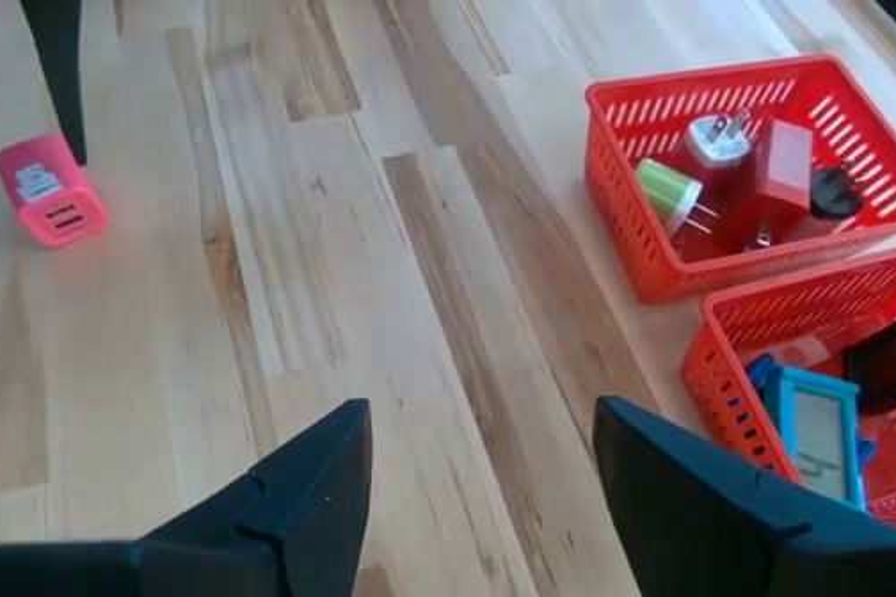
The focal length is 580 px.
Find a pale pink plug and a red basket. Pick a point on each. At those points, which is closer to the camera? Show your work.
Pale pink plug: at (63, 214), depth ≈ 27.4 cm
Red basket: at (802, 89), depth ≈ 32.5 cm
Compare the depths: 27.4 < 32.5
Answer: pale pink plug
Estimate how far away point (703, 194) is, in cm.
31.2
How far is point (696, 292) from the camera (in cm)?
28.8
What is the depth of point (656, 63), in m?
0.387
